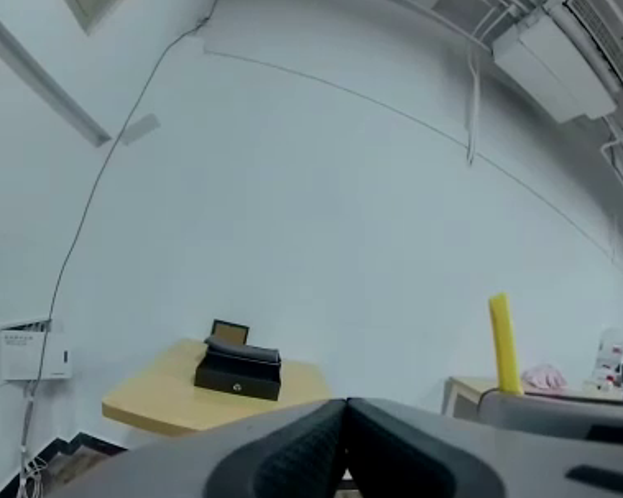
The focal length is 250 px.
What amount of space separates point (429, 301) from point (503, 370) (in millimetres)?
1180

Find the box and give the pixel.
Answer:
(239, 372)

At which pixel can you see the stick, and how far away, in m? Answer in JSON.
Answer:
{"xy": [505, 341], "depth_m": 0.112}

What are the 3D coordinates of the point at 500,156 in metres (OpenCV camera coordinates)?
(1.279, -0.670, 1.391)

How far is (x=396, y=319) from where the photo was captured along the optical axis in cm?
111.6

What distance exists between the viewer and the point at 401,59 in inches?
52.32

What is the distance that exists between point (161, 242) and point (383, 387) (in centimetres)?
121.3

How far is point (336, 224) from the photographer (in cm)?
112.5

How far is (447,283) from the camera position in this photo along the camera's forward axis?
3.902ft

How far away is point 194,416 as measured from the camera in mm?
447

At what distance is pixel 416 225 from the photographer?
119.6cm

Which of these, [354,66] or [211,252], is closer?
[211,252]

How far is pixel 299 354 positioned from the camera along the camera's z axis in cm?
102.7

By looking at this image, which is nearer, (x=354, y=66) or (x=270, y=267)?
(x=270, y=267)

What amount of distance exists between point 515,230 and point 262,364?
169.5 cm

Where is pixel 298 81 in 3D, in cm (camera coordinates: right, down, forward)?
(-8.4, -88.0, 119.1)

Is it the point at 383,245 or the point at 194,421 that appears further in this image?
the point at 383,245

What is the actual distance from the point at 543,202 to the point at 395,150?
1347 mm

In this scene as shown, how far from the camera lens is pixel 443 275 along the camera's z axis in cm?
119.0
